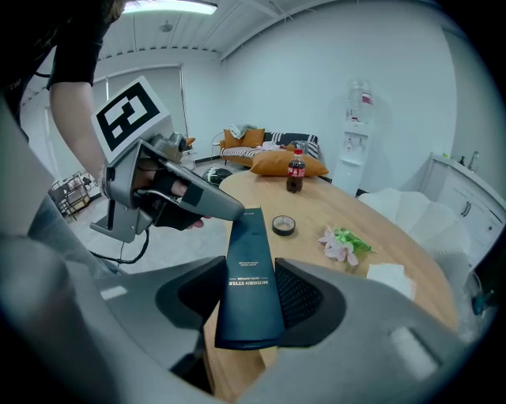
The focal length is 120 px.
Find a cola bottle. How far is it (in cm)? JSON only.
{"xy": [296, 167], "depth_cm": 38.0}
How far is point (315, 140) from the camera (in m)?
1.421
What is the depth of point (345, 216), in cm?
30.2
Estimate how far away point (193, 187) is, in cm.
10.4
